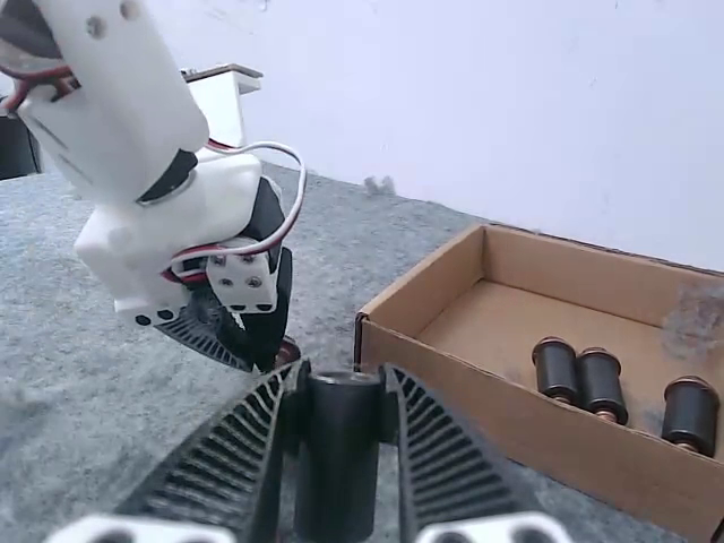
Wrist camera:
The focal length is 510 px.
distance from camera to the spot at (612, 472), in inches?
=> Approximately 7.5in.
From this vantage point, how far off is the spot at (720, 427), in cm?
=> Around 24.1cm.
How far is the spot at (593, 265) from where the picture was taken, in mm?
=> Approximately 317mm.
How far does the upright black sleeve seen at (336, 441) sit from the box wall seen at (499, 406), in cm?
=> Estimated: 11.2cm.
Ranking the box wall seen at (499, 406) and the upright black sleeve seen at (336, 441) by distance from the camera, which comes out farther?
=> The box wall lies farther out.
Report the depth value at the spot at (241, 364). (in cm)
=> Somewhere near 23.2cm.
